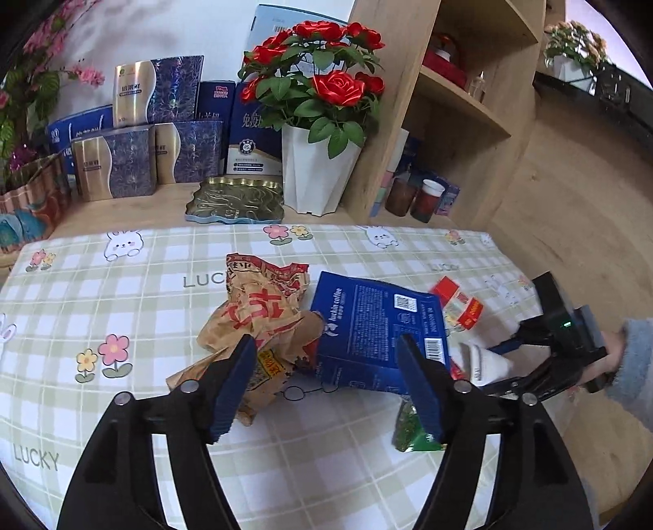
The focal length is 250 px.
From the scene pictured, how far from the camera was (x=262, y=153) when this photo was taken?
2.033ft

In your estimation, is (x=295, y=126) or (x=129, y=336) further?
(x=295, y=126)

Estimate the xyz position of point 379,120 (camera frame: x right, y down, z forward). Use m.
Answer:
(0.112, -0.307, 0.439)

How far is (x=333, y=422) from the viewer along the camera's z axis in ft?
0.66

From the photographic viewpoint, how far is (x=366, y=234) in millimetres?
477

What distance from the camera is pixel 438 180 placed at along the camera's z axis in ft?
2.40

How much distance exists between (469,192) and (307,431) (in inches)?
31.71

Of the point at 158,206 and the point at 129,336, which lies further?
the point at 158,206

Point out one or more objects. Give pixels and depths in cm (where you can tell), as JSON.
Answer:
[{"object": "gold tin tray", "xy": [234, 200], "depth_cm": 51.9}, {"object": "crumpled brown paper bag", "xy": [256, 321], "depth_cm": 17.6}, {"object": "wooden shelf", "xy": [444, 102]}, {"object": "blue coffee box", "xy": [379, 326], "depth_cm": 24.8}, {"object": "checked tablecloth", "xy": [122, 294], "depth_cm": 23.7}]

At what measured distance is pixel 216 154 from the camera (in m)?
0.53

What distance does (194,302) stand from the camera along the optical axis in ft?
0.87

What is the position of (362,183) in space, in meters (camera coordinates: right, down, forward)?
(0.083, -0.192, 0.525)

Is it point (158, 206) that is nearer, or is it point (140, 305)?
point (140, 305)

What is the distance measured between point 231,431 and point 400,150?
0.59 m

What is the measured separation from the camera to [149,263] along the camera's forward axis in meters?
0.29

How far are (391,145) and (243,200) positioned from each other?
1.103ft

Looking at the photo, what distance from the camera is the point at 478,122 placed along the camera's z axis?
0.58 metres

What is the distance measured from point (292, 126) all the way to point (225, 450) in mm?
482
